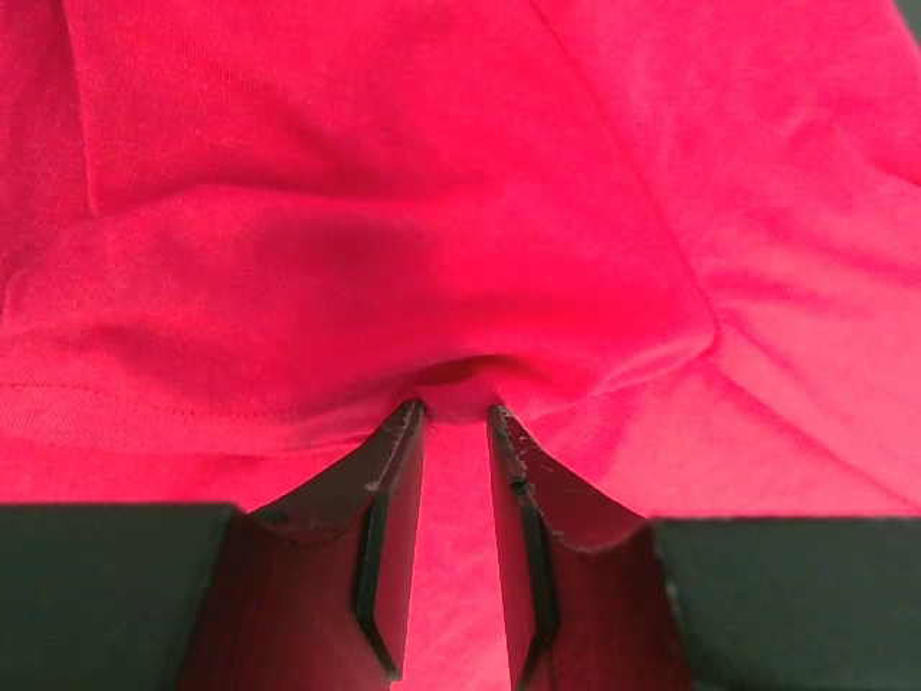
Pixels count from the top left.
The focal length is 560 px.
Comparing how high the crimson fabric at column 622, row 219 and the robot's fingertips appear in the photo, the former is higher.
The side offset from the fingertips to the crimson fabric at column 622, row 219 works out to 4cm right.
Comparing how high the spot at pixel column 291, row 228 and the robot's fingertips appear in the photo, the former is higher.
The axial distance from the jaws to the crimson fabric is 4cm.
